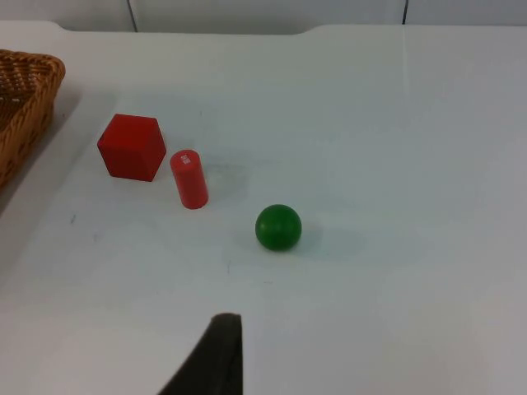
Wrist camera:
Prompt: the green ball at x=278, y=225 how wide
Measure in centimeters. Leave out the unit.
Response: 4.2

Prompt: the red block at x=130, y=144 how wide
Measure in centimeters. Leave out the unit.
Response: 7.7

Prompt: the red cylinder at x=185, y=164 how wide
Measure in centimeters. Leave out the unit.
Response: 2.7

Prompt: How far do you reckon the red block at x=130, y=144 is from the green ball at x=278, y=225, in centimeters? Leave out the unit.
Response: 17.8

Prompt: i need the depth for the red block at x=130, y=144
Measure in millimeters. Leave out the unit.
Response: 510

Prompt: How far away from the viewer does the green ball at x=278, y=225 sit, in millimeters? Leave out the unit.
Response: 452

